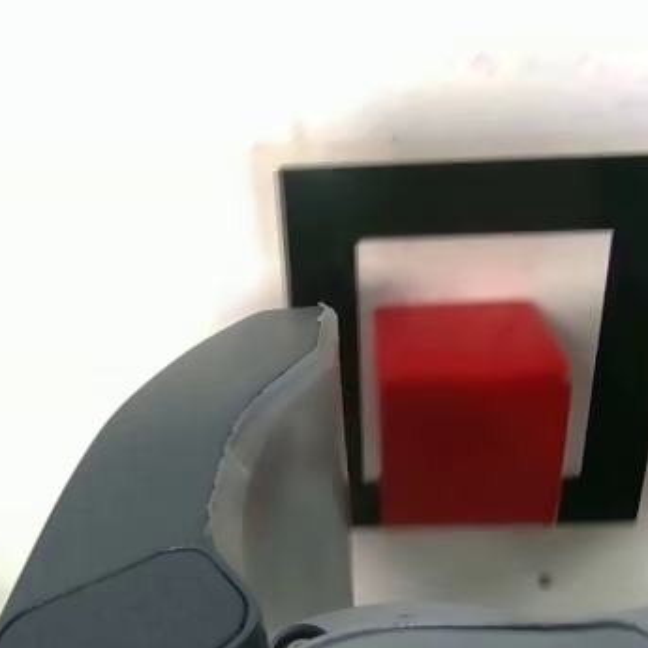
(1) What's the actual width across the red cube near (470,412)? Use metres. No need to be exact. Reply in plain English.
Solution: The red cube near (470,412) has a width of 0.04 metres.
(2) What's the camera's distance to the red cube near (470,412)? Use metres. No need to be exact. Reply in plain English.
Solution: The camera is separated from the red cube near (470,412) by 0.16 metres.
